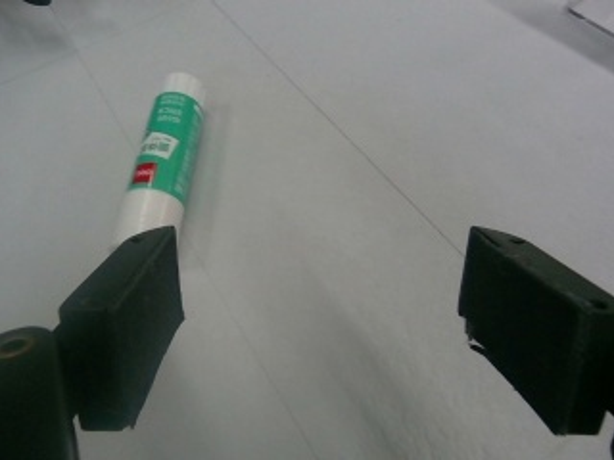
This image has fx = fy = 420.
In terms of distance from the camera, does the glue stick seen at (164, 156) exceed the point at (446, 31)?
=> No
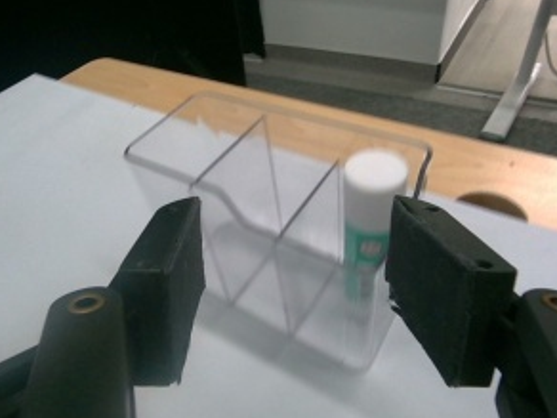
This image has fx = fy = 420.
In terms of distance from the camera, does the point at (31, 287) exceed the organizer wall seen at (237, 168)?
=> Yes
